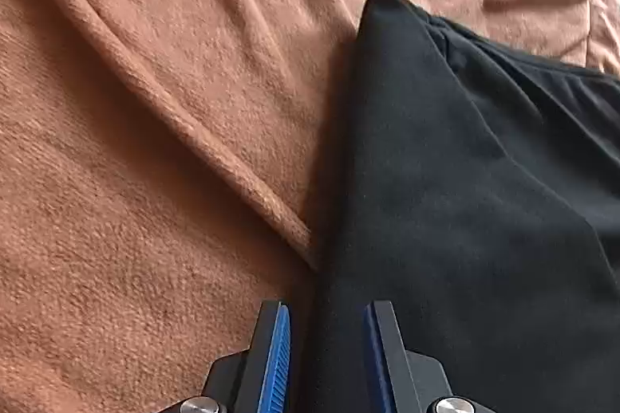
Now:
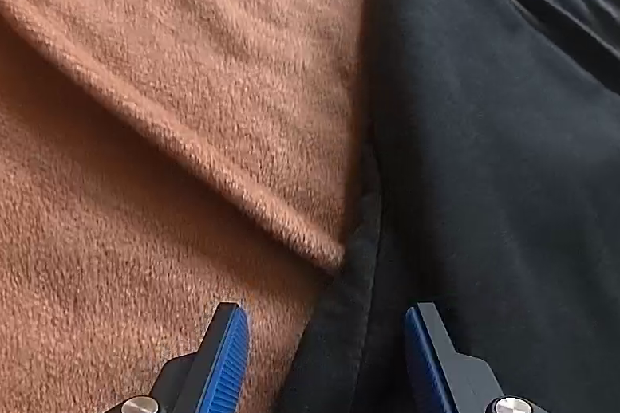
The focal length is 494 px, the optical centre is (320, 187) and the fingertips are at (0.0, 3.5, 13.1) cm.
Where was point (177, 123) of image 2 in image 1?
[253, 176]
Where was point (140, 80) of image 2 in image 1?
[220, 133]
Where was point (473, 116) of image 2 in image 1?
[449, 183]
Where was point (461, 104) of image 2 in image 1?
[438, 172]
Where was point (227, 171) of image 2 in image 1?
[292, 222]
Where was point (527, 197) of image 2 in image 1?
[495, 254]
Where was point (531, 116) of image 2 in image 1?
[507, 187]
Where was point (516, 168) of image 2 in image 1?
[487, 229]
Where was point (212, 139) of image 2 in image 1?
[277, 191]
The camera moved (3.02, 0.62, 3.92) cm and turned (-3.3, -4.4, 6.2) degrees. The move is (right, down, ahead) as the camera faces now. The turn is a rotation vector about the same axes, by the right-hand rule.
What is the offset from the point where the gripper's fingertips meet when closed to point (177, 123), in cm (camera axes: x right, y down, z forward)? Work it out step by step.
Same point in image 1: (253, 176)
Lens distortion: small
Corrected for the turn = (253, 176) rotated by (3.3, 4.4, -6.2) degrees = (289, 153)
Shift in x = 289 - 177 = 112 px
Pixels from centre = 289 - 320 = -31 px
Depth = (focal length * move right - pixels from centre * move ahead) / shift = (494 * 3.02 - (-31) * 3.92) / 112 = (1491.88 - (-121.52)) / 112 = 1613.4 / 112 = 14.4 cm
Right of the camera: about -4.3 cm
Down from the camera: about -2.0 cm
From the fingertips = (right, down, depth) - fingertips = (-4.3, -2.0, 14.4) - (0.0, 3.5, 13.1) = (-4.3, -5.5, 1.3) cm
Between the fingers? no
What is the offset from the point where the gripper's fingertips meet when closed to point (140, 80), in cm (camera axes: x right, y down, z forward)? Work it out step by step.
Same point in image 1: (220, 133)
Lens distortion: large, but it has little effect on this depth
Corrected for the turn = (220, 133) rotated by (3.3, 4.4, -6.2) degrees = (252, 114)
Shift in x = 252 - 140 = 112 px
Pixels from centre = 252 - 320 = -68 px
Depth = (focal length * move right - pixels from centre * move ahead) / shift = (494 * 3.02 - (-68) * 3.92) / 112 = (1491.88 - (-266.56)) / 112 = 1758.44 / 112 = 15.7 cm
Right of the camera: about -6.1 cm
Down from the camera: about -3.6 cm
From the fingertips = (right, down, depth) - fingertips = (-6.1, -3.6, 15.7) - (0.0, 3.5, 13.1) = (-6.1, -7.1, 2.6) cm
Between the fingers? no
